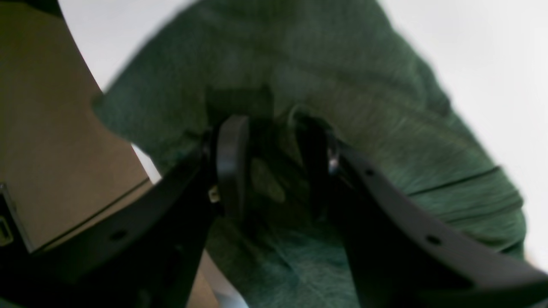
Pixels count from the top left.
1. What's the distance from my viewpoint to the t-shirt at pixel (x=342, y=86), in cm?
About 11.8 cm from the camera.
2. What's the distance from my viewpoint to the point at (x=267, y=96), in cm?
About 12.6 cm from the camera.
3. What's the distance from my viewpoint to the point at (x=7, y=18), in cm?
About 101.2 cm from the camera.
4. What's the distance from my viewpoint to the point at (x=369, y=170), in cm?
About 8.0 cm from the camera.
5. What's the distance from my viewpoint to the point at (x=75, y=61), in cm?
About 97.0 cm from the camera.
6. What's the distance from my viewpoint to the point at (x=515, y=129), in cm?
About 12.3 cm from the camera.
